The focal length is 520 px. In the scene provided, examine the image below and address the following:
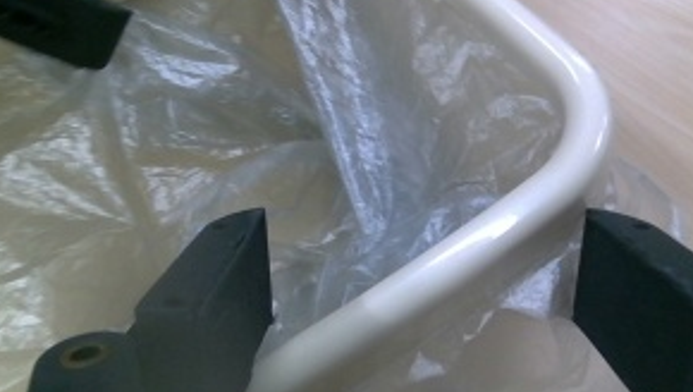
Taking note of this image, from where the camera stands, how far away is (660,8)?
31.7cm

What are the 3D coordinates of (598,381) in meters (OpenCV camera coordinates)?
(0.107, 0.079, 0.211)

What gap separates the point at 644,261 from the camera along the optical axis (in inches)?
3.01

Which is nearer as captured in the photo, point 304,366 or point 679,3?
point 304,366

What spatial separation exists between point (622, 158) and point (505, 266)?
0.708 ft

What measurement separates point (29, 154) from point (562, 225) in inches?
6.76

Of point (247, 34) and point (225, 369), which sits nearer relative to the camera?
point (225, 369)

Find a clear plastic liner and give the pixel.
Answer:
(230, 166)

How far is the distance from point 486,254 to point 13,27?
14.6 centimetres

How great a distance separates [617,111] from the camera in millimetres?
285

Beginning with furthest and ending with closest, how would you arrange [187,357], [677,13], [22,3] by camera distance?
[677,13]
[22,3]
[187,357]

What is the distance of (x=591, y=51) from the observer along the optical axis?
311 millimetres

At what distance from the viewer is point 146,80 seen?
195 mm

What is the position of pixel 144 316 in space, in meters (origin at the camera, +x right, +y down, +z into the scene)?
(-0.026, 0.016, 0.068)

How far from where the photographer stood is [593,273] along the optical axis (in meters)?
0.090

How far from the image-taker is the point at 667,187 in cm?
25.8

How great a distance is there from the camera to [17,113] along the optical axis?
181 millimetres

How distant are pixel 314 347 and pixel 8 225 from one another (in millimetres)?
134
